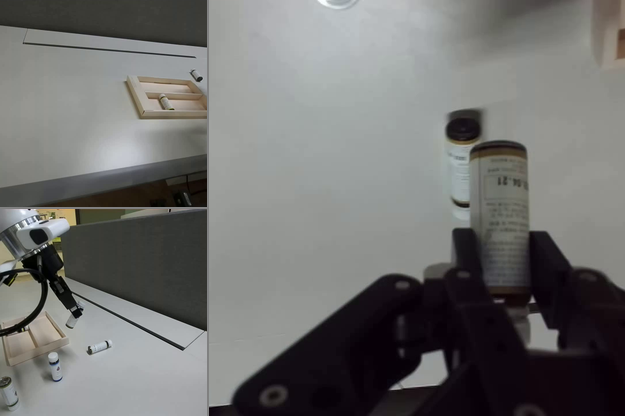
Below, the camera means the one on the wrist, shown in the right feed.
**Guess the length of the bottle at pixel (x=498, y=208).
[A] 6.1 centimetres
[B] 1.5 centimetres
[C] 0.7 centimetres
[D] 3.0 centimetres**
[A] 6.1 centimetres

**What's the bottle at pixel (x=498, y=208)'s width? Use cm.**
2.3 centimetres.

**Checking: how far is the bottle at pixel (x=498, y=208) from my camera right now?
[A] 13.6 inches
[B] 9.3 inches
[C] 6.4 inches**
[C] 6.4 inches

